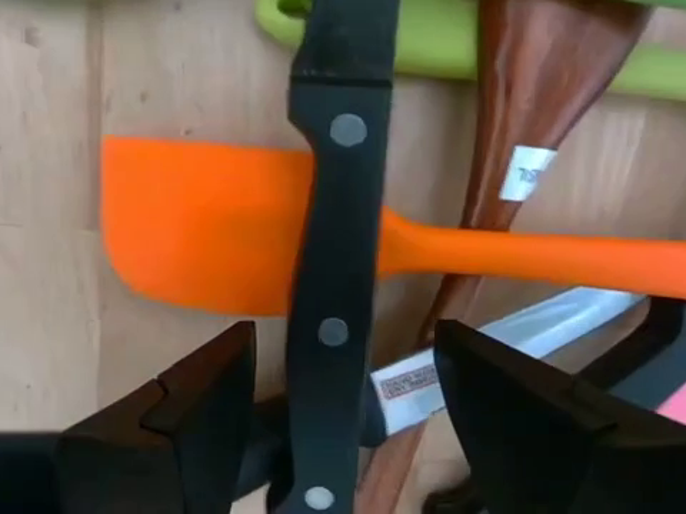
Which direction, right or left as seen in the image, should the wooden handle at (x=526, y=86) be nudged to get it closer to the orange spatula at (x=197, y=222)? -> Left
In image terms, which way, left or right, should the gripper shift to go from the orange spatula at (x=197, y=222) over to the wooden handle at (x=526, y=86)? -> Right
